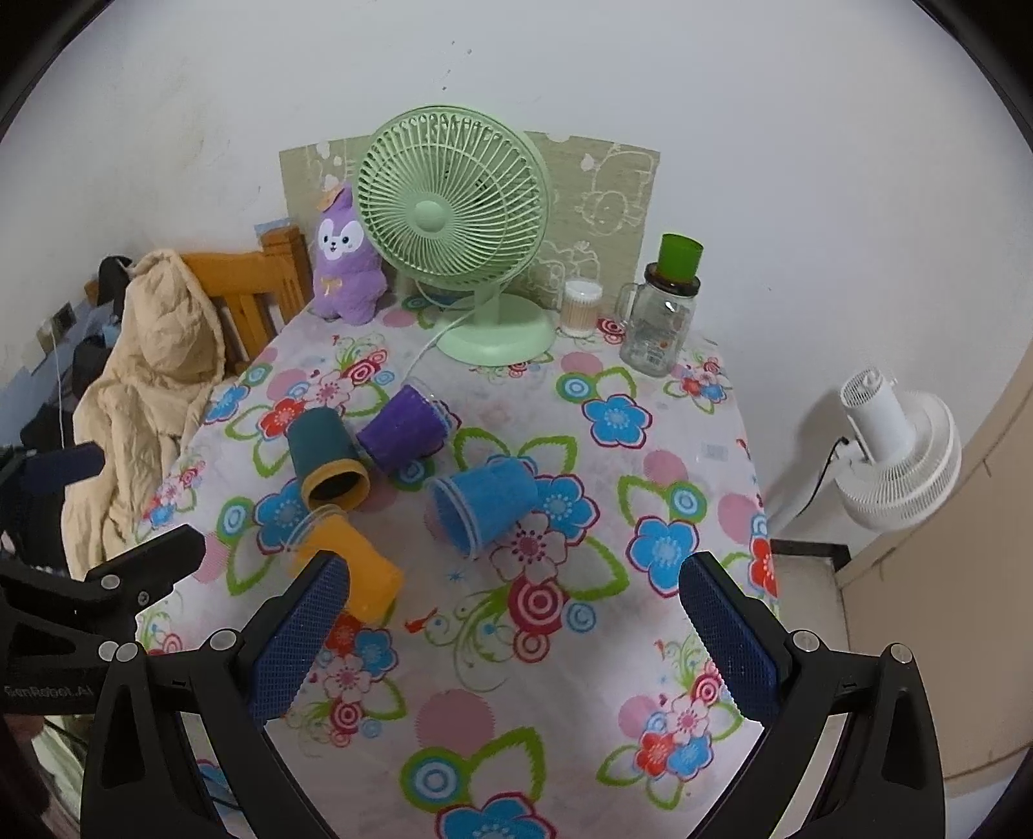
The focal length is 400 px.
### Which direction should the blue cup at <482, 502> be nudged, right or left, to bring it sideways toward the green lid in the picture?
Right.

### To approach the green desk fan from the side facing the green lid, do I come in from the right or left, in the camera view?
Right.

